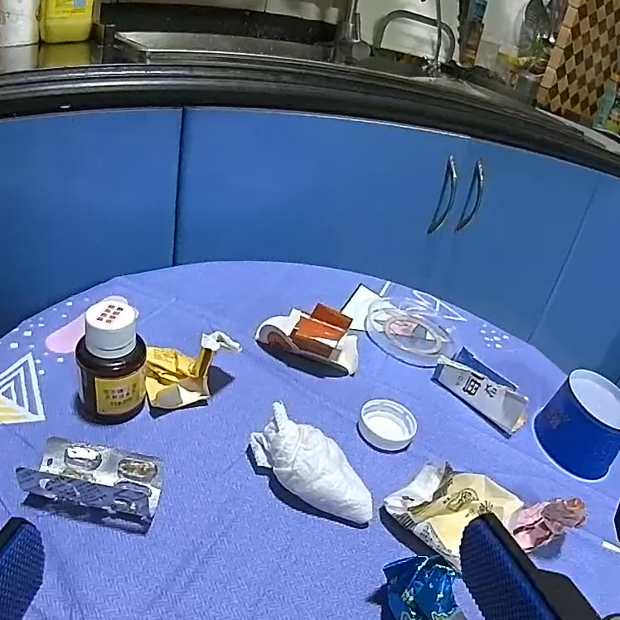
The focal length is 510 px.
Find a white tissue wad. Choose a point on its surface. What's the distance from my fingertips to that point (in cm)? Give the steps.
Where the fingertips would meet: at (249, 518), depth ≈ 13.1 cm
White tissue wad: at (311, 469), depth ≈ 28.0 cm
Forward = object depth − fingertip depth = 28.0 − 13.1 = 14.9 cm
Right of the fingertips ≈ 3.4 cm
Down from the fingertips ≈ 1.2 cm
Straight-line distance = √(forward² + right² + down²) = √(14.9² + 3.4² + 1.2²) = 15.3 cm
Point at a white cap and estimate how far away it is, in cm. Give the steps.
Location: (387, 425)
Edges: (360, 412), (412, 438)
Size in pixels = √((412 − 360)² + (438 − 412)²) = 58 px
Actual size ≈ 4.0 cm
Depth = focal length × actual size / size in pixels = 510 × 4.0 / 58 = 35.2 cm
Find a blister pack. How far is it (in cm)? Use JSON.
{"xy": [91, 483], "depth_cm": 25.4}
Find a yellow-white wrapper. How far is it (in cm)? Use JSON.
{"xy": [451, 504], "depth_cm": 27.7}
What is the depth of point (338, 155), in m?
0.523
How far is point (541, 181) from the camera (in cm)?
66.3
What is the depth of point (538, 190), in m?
0.671
